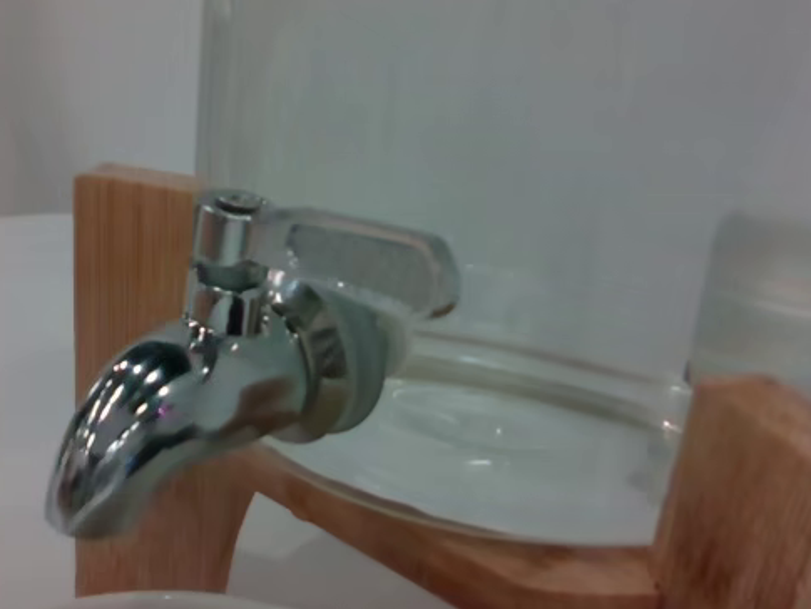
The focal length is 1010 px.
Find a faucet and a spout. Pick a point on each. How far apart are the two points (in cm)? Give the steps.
Faucet: pixel (286, 342), depth: about 17.9 cm
Spout: pixel (189, 392), depth: about 16.9 cm
Offset in the image plane: about 1.8 cm
Depth offset = 17.9 - 16.9 = 1.0 cm
Distance = sqrt(offset in the image plane^2 + depth offset^2) = sqrt(1.8^2 + 1.0^2) = 2.1 cm
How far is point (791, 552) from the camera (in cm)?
16.5
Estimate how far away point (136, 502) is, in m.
0.165
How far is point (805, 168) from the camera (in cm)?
24.4
